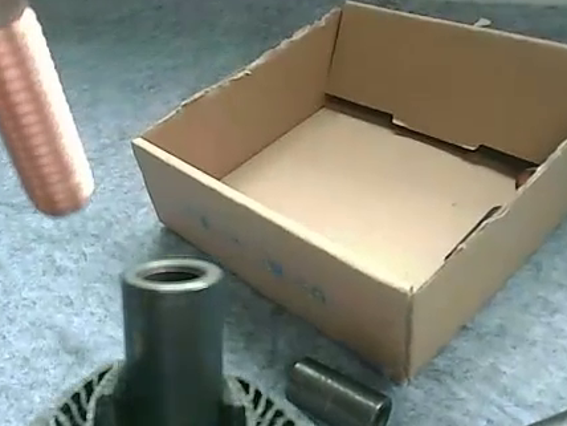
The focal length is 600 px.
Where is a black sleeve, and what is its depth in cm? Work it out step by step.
Position in the image: (171, 347)
Opposite edges: (125, 360), (221, 360)
Size in pixels = 221 - 125 = 96 px
Actual size ~ 1.8 cm
Distance from the camera = focal length * actual size / size in pixels = 600 * 1.8 / 96 = 11.2 cm
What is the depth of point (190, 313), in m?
0.11
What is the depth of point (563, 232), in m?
0.26
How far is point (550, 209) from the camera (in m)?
0.24
